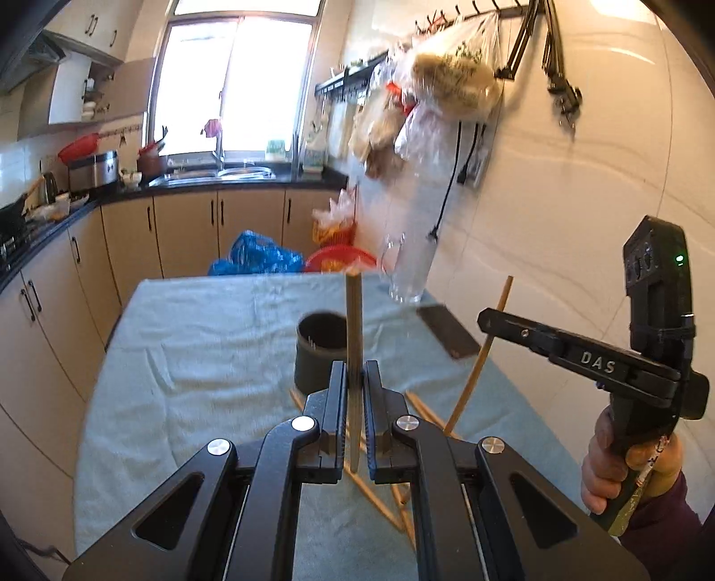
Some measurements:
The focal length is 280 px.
Q1. Need to know the nearer one: point (194, 131) or point (128, 209).
A1. Point (128, 209).

Q2. So how far away from us is point (321, 469) in this picture?
A2. 0.2 ft.

Q3. How far is point (282, 104) from me, looking through this camera?
A3. 5.1 ft.

Q4. is the camera less than 3.2 ft away from point (486, 224)
A4. Yes.

Q5. Give me the range from the camera to point (331, 220).
A5. 4.2 ft.

